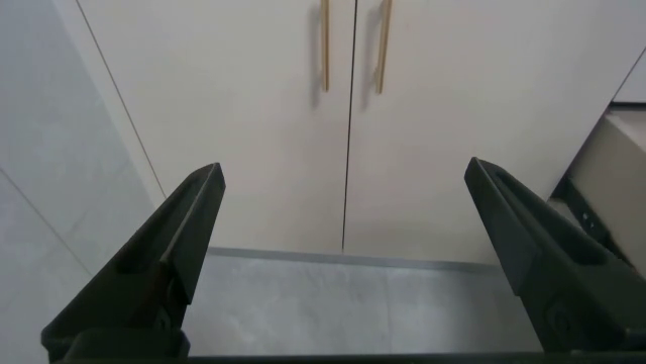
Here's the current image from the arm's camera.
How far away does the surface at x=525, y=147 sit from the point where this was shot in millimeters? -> 548 millimeters
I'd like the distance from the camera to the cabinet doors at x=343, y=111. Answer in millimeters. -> 535 millimeters
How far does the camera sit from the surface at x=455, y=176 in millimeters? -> 606 millimeters
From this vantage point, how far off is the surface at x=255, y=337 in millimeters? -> 759 millimeters
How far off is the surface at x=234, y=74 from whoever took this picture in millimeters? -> 506 millimeters
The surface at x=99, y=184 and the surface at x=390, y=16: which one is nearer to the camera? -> the surface at x=390, y=16
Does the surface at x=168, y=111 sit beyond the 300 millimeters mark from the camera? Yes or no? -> yes
